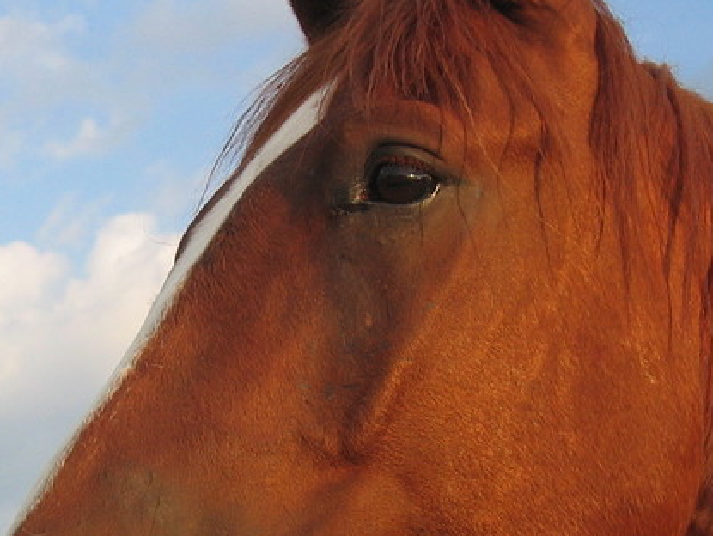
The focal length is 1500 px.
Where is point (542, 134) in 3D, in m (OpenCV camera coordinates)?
(0.31, -0.22, 2.55)

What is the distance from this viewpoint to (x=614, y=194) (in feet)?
8.34

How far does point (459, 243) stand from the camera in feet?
7.88

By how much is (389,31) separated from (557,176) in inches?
15.1

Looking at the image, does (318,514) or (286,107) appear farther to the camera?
(286,107)

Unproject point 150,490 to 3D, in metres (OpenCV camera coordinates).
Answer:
(-0.30, 0.33, 2.19)

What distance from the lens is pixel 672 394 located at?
243 centimetres

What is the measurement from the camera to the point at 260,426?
2260 millimetres

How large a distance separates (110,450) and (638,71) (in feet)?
3.90

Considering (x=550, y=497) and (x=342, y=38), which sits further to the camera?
(x=342, y=38)

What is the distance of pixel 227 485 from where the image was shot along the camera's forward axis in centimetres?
222

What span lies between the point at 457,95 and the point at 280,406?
61 centimetres

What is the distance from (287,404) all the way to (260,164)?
466mm

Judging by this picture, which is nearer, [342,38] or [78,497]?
[78,497]

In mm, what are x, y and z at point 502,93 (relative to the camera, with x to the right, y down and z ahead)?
(244, -291, 2551)

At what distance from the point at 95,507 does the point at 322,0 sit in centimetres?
143

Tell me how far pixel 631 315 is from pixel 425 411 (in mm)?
403

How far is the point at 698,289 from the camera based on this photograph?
8.40ft

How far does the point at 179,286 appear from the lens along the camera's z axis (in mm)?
2417

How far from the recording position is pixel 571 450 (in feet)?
7.61

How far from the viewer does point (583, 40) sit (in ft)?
8.91
